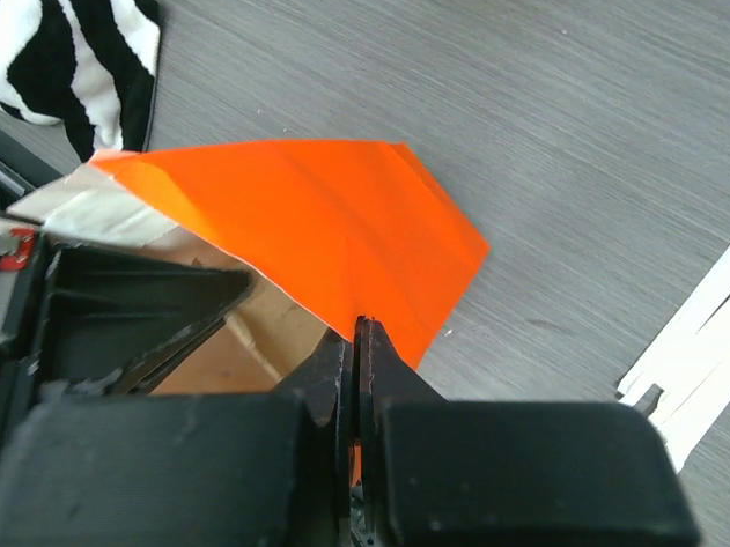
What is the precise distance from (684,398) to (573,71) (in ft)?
0.953

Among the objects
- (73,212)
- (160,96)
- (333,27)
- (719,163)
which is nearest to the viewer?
(73,212)

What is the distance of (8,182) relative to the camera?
1.714 feet

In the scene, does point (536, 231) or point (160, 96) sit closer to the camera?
point (536, 231)

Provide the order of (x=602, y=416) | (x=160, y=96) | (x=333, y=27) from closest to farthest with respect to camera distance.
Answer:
(x=602, y=416)
(x=333, y=27)
(x=160, y=96)

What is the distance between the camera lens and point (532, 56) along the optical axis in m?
0.394

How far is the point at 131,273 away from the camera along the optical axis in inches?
7.77

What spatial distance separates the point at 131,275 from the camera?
197 mm

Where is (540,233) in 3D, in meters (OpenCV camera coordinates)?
(0.154, -0.035, 0.395)

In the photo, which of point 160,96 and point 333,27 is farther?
point 160,96

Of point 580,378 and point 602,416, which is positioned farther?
point 580,378

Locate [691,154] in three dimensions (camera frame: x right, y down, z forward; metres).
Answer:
(0.269, -0.098, 0.368)

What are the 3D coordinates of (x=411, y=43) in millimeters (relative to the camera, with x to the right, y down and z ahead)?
(43, -214, 418)

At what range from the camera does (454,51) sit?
410mm

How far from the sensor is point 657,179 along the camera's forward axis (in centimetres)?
37.4

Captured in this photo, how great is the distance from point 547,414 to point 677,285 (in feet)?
1.369

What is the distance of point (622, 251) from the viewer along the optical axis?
1.247 feet

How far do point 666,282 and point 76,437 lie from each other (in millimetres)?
436

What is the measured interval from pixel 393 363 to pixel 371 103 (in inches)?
14.73

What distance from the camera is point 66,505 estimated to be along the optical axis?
0.099 ft

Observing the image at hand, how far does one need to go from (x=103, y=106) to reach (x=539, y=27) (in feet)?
1.422

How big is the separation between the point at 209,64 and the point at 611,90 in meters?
0.384

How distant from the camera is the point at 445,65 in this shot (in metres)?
0.411
